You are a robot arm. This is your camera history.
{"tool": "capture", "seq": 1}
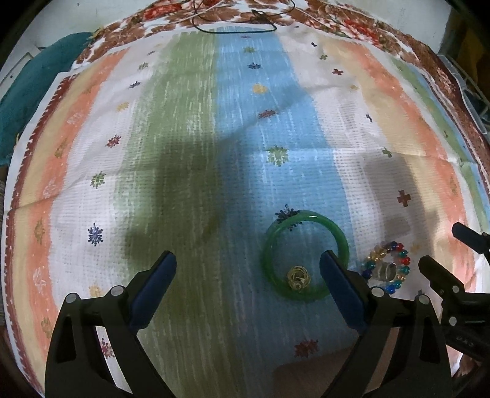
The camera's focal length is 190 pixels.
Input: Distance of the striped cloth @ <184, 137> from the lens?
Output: 178mm
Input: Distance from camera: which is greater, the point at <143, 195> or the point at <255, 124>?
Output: the point at <255, 124>
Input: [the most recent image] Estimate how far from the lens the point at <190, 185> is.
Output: 161mm
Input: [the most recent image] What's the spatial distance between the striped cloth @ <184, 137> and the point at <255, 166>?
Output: 81mm
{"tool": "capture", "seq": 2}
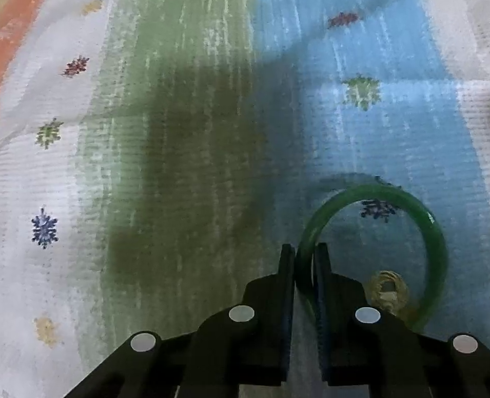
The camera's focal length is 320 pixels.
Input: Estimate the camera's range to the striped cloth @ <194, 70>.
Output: 172mm
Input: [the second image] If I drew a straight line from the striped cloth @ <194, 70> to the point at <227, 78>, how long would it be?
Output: 22mm
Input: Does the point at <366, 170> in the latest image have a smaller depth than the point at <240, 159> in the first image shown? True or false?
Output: true
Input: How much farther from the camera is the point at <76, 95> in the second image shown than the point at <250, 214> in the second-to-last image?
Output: 24mm
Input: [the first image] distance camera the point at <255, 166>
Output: 168mm
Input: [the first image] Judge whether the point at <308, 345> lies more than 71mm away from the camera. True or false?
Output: true
